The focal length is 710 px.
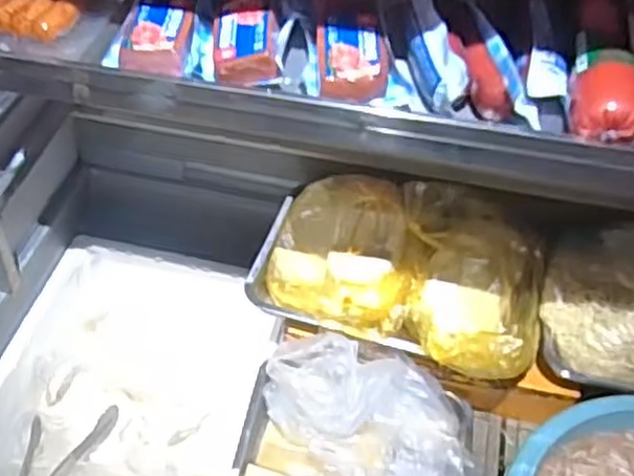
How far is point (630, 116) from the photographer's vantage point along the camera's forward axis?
2.309 feet

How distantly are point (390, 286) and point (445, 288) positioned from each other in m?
0.079

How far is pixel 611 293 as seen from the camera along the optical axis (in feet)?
3.245

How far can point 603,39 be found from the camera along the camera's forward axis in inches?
30.89

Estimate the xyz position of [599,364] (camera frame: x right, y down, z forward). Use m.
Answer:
(0.350, 0.168, 0.963)

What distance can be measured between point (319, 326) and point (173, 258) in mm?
451

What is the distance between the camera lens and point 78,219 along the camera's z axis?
121.9 centimetres

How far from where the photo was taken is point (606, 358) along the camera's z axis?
0.958m

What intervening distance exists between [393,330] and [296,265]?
0.513 ft

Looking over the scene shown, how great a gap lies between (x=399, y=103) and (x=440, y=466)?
429 mm

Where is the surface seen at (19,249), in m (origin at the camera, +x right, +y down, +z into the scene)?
(-0.464, 0.017, 1.044)

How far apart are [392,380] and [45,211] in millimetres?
624

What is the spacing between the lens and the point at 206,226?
1318 millimetres

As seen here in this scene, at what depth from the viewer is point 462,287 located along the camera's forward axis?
3.303 ft

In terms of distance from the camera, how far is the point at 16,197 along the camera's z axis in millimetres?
973

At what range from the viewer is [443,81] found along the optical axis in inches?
28.18

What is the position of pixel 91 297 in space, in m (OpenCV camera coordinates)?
(-0.382, 0.101, 1.143)
